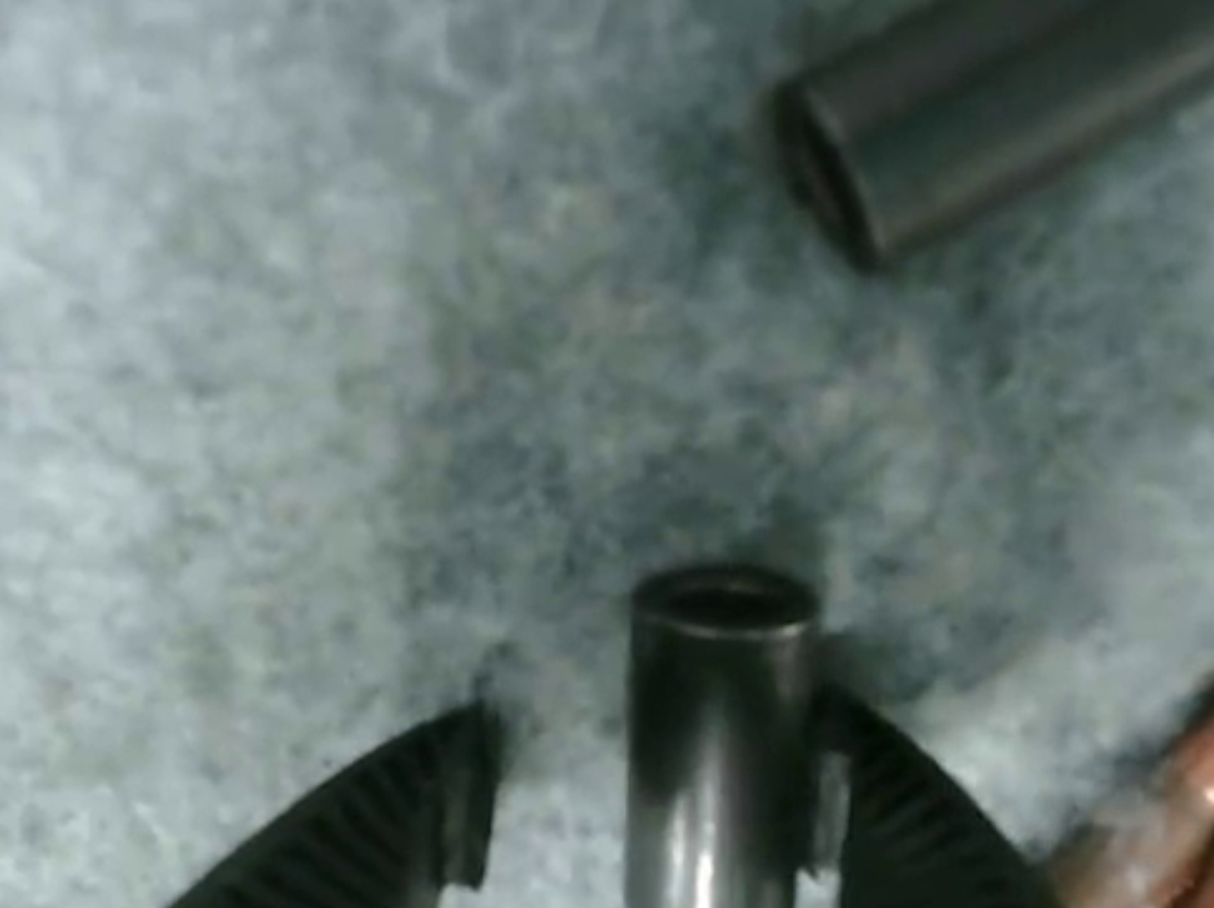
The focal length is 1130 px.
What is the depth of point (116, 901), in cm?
12.1
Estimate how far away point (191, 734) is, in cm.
11.4
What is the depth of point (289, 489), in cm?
10.6
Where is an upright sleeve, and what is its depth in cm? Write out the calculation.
Pixel: (724, 759)
Edge pixels: (628, 758), (816, 762)
Apparent size = sqrt((816 - 628)**2 + (762 - 758)**2) = 188 px
True size ~ 1.8 cm
Depth = focal length * true size / apparent size = 1130 * 1.8 / 188 = 10.8 cm
